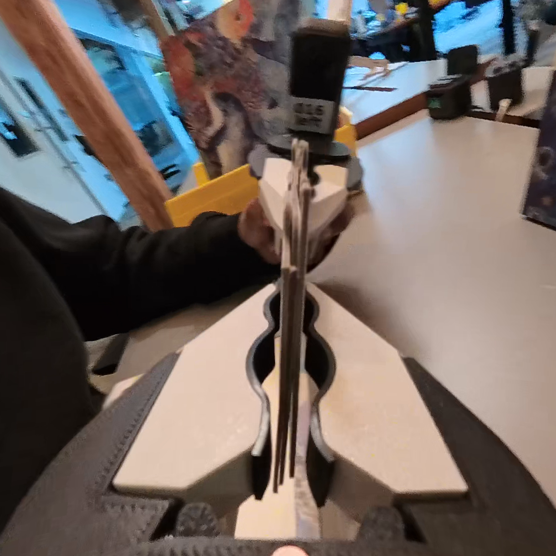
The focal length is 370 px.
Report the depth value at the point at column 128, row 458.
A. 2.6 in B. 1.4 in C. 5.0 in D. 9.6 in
A. 2.6 in
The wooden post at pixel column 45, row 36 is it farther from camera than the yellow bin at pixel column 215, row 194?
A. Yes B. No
A. Yes
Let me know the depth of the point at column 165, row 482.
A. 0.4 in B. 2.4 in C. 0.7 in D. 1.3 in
B. 2.4 in
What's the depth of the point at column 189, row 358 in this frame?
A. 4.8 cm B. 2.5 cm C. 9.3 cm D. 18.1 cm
C. 9.3 cm
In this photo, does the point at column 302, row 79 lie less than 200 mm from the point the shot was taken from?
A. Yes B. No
B. No
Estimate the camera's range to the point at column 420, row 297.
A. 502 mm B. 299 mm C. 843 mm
B. 299 mm
